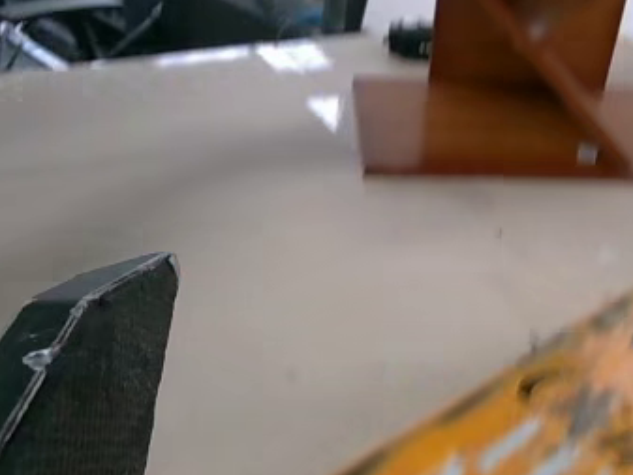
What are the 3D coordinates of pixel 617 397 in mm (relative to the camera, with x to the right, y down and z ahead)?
(115, 61, 279)

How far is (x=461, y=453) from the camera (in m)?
0.259

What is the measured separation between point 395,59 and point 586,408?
1.634 ft

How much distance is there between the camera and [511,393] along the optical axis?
0.281 metres

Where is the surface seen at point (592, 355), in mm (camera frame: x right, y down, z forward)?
(113, 48, 298)

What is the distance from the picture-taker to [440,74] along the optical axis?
2.052 ft

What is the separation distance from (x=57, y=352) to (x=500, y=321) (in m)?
0.321

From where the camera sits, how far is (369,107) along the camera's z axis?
1.898 ft

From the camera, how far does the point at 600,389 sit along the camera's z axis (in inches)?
11.09

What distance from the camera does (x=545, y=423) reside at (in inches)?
10.58

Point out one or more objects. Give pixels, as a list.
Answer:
- bookshelf [536,23]

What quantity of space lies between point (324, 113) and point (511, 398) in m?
0.354

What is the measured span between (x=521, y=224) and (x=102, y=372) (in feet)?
1.306

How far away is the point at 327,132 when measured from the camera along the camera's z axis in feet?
1.812

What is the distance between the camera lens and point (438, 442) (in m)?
0.264
